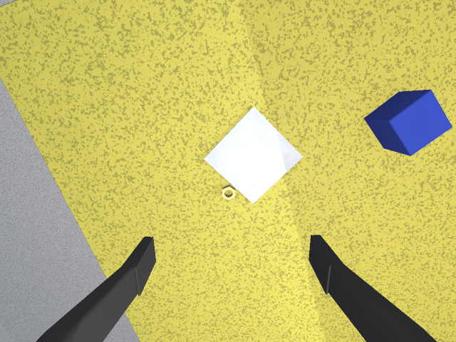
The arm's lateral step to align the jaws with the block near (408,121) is 21.2 cm to the right.
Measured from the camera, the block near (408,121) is 28.5 cm away.
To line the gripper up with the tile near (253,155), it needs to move 3.3 cm to the right.
